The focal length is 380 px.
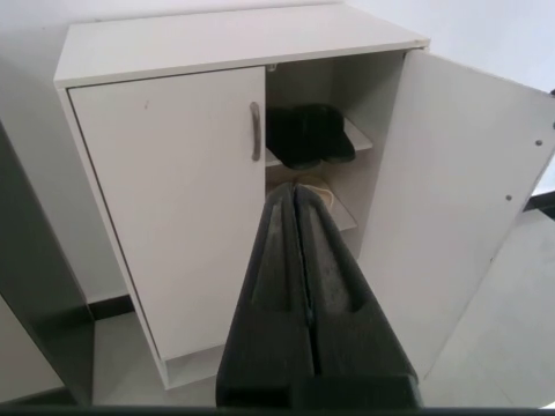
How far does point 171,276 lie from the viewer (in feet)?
2.185

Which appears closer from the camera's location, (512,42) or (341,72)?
(341,72)

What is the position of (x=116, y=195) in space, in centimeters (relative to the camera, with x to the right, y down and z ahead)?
(-23.4, -1.7, 53.5)

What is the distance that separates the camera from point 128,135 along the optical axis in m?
0.490

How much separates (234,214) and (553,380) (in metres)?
0.997

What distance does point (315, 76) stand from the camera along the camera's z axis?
0.809 m

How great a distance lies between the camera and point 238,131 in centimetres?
54.2

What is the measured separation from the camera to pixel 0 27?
1.922 ft

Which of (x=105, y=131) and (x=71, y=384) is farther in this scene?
(x=71, y=384)

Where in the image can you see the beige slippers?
[327, 194]

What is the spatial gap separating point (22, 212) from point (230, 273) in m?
0.408

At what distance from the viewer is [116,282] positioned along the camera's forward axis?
0.971m

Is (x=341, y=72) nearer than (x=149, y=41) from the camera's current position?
No

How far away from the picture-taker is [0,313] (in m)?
0.589

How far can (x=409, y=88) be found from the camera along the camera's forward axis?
23.92 inches

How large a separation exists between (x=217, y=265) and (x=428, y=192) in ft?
1.257

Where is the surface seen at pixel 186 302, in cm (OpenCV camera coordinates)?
(-17.7, 18.3, 72.1)

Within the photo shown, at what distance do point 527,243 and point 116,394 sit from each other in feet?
4.375
